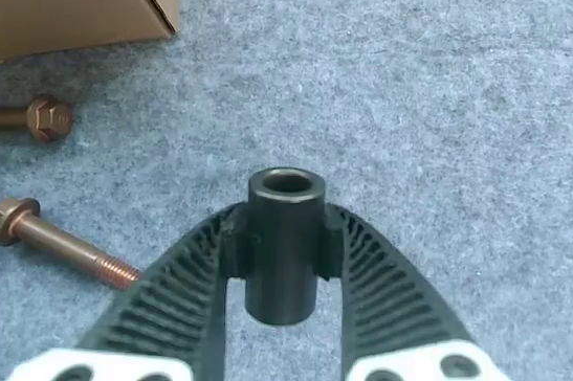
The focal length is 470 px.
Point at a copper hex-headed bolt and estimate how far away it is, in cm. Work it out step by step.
Pixel: (46, 118)
Edges: (35, 98), (35, 136)
Span in the image = 136 - 98 = 38 px
Physical span ≈ 1.6 cm
Depth = focal length × physical span / span in the image = 470 × 1.6 / 38 = 19.8 cm
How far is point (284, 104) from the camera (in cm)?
21.0
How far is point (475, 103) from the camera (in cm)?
20.7
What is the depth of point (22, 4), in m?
0.173
